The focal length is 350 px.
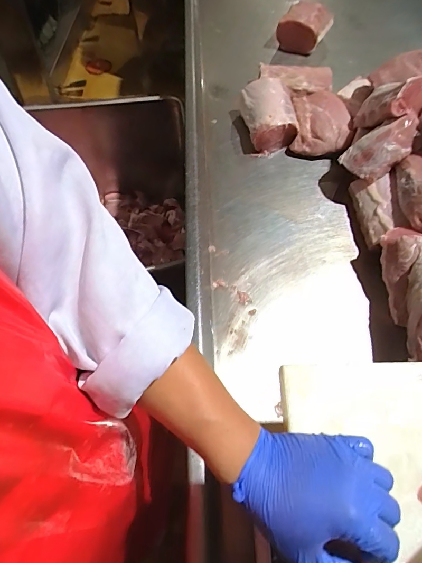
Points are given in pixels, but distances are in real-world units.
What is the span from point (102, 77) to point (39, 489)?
9.098 ft

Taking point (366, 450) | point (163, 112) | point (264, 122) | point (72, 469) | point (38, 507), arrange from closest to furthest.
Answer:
point (38, 507) < point (72, 469) < point (366, 450) < point (264, 122) < point (163, 112)

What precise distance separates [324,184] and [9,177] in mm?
697

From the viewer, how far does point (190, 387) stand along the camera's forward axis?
0.293 meters

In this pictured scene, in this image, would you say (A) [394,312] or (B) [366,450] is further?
(A) [394,312]

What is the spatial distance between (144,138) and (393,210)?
3.219 ft

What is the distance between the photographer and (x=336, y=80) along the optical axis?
3.725 ft

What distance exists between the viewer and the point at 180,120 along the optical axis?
1233 millimetres

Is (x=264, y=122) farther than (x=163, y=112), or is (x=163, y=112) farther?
(x=163, y=112)

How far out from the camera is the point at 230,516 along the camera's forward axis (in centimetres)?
62.3

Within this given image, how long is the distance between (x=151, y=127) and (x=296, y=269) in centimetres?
89.2

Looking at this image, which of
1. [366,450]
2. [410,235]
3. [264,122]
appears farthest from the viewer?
[264,122]

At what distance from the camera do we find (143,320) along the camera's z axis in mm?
286

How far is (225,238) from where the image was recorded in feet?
2.298

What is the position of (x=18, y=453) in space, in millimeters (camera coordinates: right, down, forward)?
(-114, 102, 211)

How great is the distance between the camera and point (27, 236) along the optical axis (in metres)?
0.229

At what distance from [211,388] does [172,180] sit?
131.7 centimetres

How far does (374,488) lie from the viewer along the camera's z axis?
0.919 feet

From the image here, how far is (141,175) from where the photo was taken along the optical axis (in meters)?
1.511

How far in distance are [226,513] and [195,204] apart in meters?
0.562

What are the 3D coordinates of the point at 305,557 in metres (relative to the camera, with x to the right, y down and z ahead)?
(0.070, 0.205, 0.267)

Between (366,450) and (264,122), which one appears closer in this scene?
(366,450)

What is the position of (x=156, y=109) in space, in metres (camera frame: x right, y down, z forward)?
(-0.185, -0.582, 1.189)
